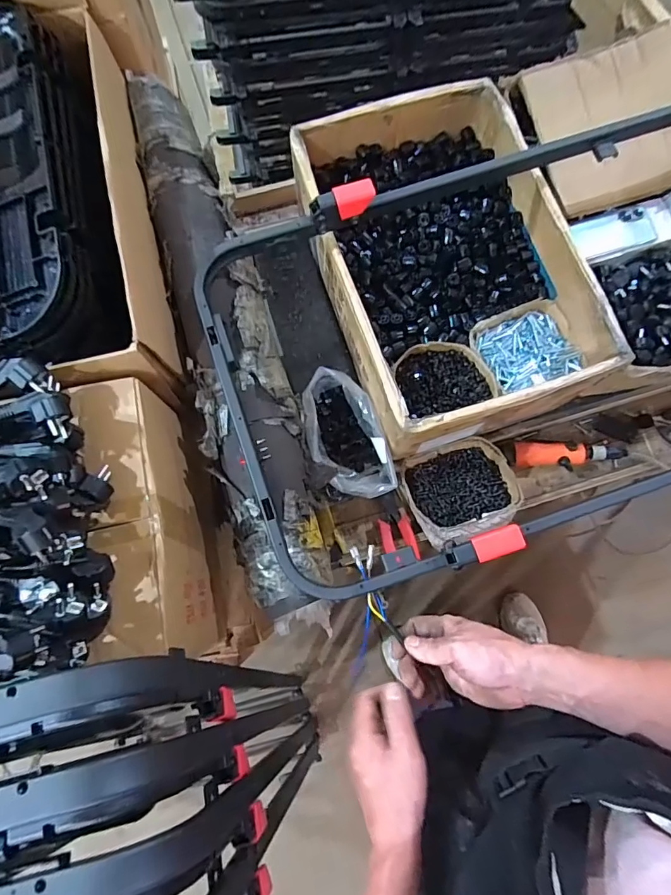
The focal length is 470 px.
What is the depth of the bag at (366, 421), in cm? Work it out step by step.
Endpoints: (323, 366), (359, 498)
Physical span: about 21.9 cm
Span in pixels = sqrt((359 - 323)^2 + (498 - 366)^2) = 137 px
Depth = focal length * physical span / span in pixels = 470 * 21.9 / 137 = 75.1 cm
